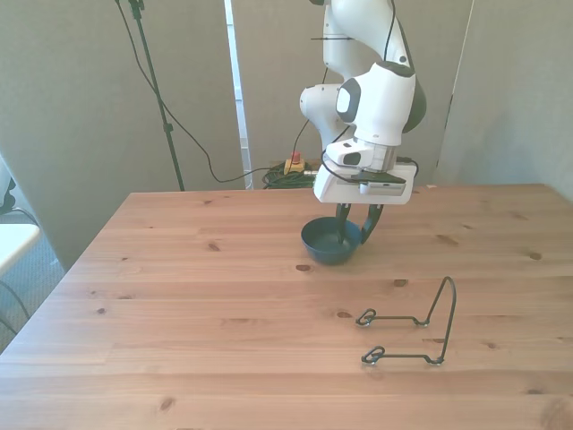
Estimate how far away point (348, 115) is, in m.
0.648
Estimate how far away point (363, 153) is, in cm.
61.2
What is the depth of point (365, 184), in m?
0.663
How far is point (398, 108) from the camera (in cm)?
58.1
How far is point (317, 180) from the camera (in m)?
0.663
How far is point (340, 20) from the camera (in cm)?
73.4
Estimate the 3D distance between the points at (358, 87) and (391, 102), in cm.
8.4
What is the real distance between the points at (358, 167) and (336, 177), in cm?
4.4
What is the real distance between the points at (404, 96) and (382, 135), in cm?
7.0
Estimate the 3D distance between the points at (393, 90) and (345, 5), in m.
0.267
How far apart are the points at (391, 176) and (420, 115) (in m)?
0.135
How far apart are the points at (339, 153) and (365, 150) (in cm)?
4.5
